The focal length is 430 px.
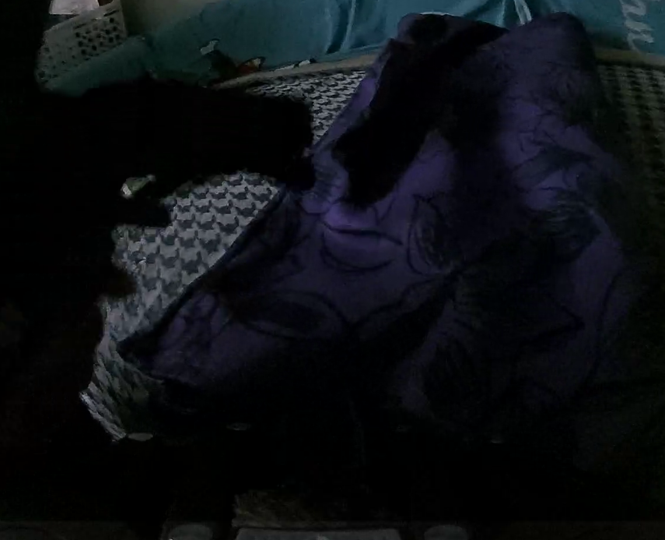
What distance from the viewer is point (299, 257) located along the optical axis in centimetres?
22.9

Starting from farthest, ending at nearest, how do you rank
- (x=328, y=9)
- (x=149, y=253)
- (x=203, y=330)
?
(x=328, y=9) > (x=149, y=253) > (x=203, y=330)

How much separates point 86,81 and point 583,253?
806mm

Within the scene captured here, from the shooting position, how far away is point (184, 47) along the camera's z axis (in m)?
0.711

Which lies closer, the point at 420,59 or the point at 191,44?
the point at 420,59

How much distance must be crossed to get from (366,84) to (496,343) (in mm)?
206

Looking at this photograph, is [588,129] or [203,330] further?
[588,129]

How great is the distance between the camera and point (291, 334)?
182mm

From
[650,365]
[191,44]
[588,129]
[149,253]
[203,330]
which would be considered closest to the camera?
[650,365]

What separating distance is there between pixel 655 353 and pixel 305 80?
574mm

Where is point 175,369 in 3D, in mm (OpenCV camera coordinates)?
(-71, 44, 184)

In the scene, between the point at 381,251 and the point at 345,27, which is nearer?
the point at 381,251

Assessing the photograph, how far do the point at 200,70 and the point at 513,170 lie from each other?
2.215ft

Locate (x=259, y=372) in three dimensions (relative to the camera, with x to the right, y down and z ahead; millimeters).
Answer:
(-30, 42, 173)

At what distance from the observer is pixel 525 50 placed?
0.312 m

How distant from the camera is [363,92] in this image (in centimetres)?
28.0

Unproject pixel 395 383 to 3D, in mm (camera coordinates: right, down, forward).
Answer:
(24, 43, 160)

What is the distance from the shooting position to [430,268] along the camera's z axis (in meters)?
0.193

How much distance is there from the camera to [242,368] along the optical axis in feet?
0.577

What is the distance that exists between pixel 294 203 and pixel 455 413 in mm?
157

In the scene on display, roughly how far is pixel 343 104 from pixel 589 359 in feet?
1.290

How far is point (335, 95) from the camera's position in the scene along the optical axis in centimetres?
48.9

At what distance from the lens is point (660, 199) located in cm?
20.6
